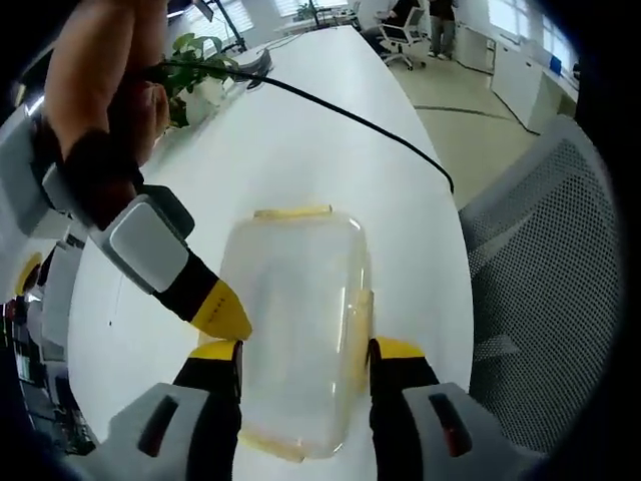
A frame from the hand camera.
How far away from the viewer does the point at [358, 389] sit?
In this image, the depth of the point at [358, 389] is roughly 15 cm.

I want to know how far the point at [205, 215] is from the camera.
The estimated depth of the point at [205, 215] from the camera is 29 cm.

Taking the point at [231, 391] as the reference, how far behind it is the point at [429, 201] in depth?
Relative to the point at [231, 391], the point at [429, 201] is further back by 15 cm.

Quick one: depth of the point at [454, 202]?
The distance from the camera to the point at [454, 202] is 20 cm.

